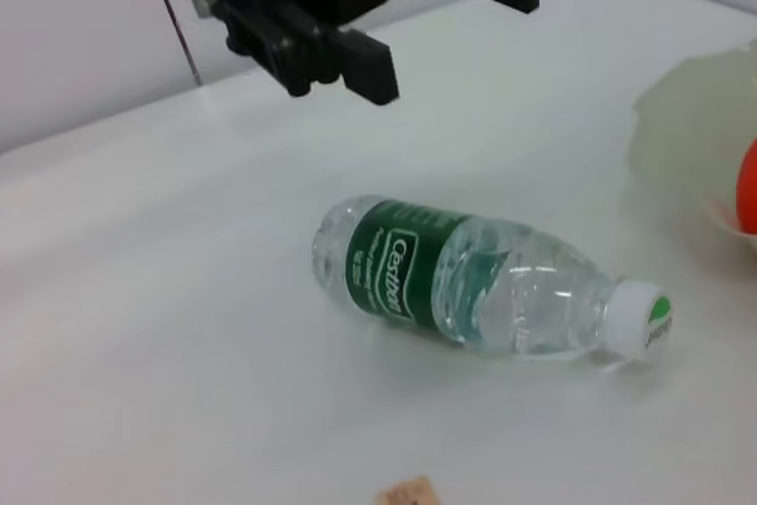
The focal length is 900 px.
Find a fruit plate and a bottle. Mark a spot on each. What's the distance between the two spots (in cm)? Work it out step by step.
Fruit plate: at (708, 108), depth ≈ 50.7 cm
Bottle: at (493, 285), depth ≈ 38.9 cm
Difference across the image ≈ 15.1 cm
Depth difference = 50.7 − 38.9 = 11.8 cm
Straight-line distance = √(difference across the image² + depth difference²) = √(15.1² + 11.8²) = 19.2 cm
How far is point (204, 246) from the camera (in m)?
0.57
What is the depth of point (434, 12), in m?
0.88
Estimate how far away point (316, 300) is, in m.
0.49
